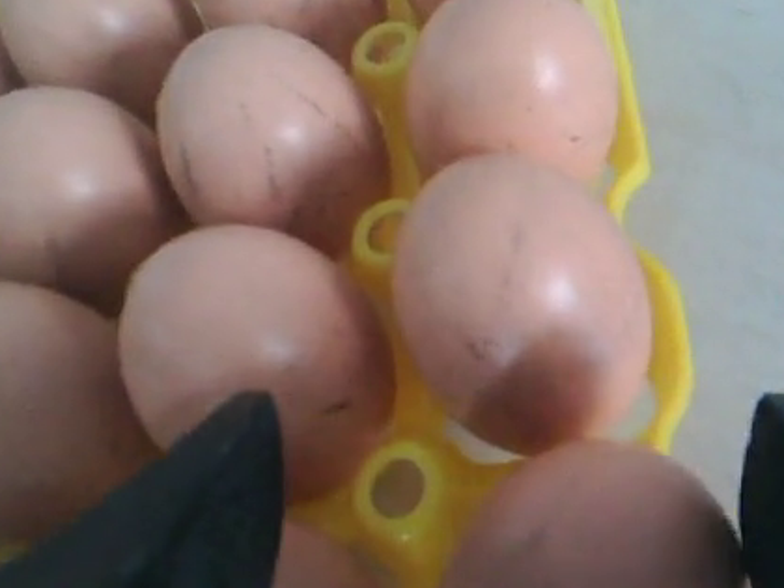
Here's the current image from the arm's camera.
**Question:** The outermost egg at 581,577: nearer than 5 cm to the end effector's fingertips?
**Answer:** Yep

